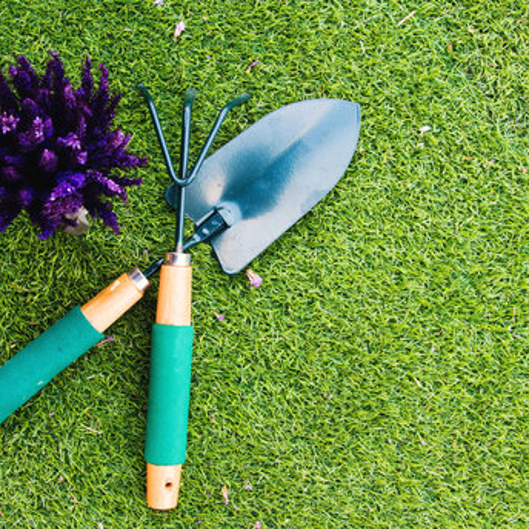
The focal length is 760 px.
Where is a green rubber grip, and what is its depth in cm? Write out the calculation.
Pixel: (168, 394)
Edges: (163, 465), (173, 325)
Apparent size = √((173 - 163)² + (465 - 325)²) = 140 px
True size ≈ 7.7 cm
Distance from the camera = focal length · true size / apparent size = 760 · 7.7 / 140 = 41.8 cm
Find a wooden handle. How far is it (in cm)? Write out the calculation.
Pixel: (174, 317)
Edges: (162, 508), (177, 265)
Apparent size = √((177 - 162)² + (508 - 265)²) = 243 px
True size ≈ 13.1 cm
Distance from the camera = focal length · true size / apparent size = 760 · 13.1 / 243 = 41.0 cm
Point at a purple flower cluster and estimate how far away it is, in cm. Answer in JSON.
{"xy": [37, 149], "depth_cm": 37.0}
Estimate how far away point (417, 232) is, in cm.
46.5
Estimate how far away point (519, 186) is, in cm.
46.7
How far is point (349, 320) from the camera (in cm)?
46.5
